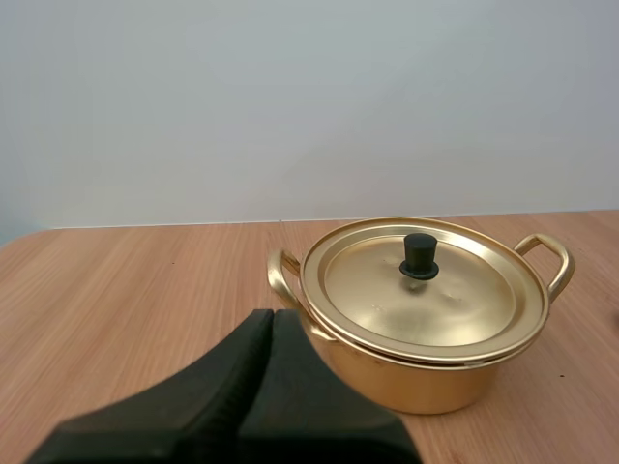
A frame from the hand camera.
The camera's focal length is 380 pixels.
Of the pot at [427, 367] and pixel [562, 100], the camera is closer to the pot at [427, 367].
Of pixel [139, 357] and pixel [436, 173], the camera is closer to pixel [139, 357].
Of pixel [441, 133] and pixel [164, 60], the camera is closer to pixel [164, 60].
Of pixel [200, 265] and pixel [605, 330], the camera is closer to pixel [605, 330].
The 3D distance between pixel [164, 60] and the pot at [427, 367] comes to 39.0 cm.
